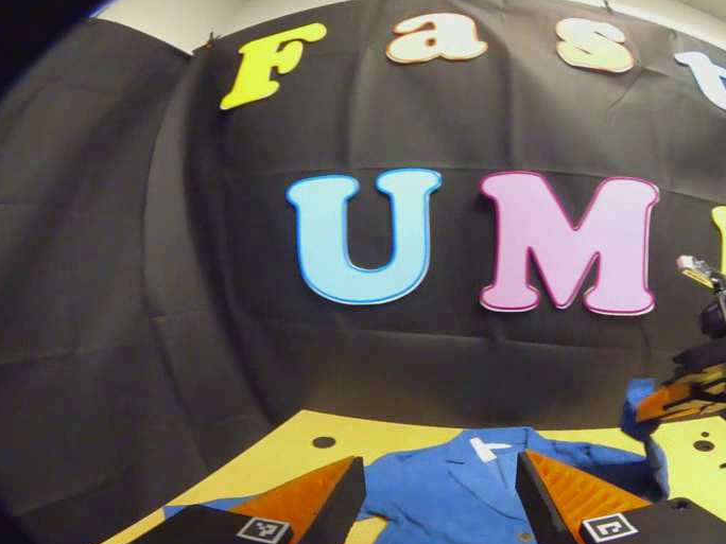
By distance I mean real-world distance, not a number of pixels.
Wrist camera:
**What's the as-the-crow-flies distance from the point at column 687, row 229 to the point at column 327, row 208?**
77.7 centimeters

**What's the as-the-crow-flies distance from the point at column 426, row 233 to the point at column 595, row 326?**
41.1 centimeters

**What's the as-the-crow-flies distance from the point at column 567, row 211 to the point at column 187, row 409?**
111.3 centimeters

